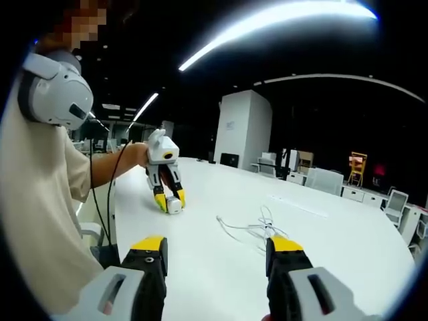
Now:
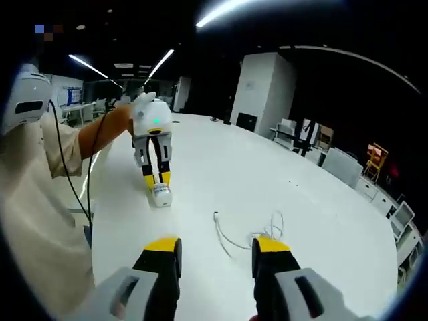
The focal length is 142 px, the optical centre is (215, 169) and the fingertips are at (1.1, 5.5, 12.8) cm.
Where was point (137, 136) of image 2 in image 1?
[153, 161]
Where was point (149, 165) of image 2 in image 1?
[161, 186]
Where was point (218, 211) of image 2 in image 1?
[220, 215]
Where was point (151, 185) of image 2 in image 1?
[163, 201]
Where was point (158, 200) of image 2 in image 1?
[170, 208]
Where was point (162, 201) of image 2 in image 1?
[174, 209]
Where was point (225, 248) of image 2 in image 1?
[230, 234]
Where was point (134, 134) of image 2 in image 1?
[151, 160]
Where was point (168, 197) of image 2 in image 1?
[179, 205]
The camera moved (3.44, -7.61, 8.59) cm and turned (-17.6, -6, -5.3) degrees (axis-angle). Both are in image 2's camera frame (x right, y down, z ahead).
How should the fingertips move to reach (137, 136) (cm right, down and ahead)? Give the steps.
Same point in image 1: (153, 161)
Lens distortion: too large to triangulate
Depth by eye: about 22.9 cm
Right of the camera: about -14.5 cm
Down from the camera: about -6.3 cm
From the fingertips = (right, down, depth) - fingertips = (-14.5, -6.3, 22.9) - (1.1, 5.5, 12.8) = (-15.6, -11.8, 10.1) cm
Between the fingers? no
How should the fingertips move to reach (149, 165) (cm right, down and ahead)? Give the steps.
Same point in image 1: (161, 186)
Lens distortion: small
With the camera's turn undone = (161, 186) rotated by (17.6, 6, 5.3) degrees = (178, 138)
Disparity in x = 178 - 149 = 29 px
Pixels from centre = 178 - 215 = -37 px
Depth = (focal length * move right - pixels from centre * move ahead) / disparity = (142 * 3.44 - (-37) * 8.59) / 29 = (488.48 - (-317.83)) / 29 = 806.31 / 29 = 27.8 cm
Right of the camera: about -14.0 cm
Down from the camera: about -0.9 cm
From the fingertips = (right, down, depth) - fingertips = (-14.0, -0.9, 27.8) - (1.1, 5.5, 12.8) = (-15.1, -6.4, 15.0) cm
Between the fingers? no
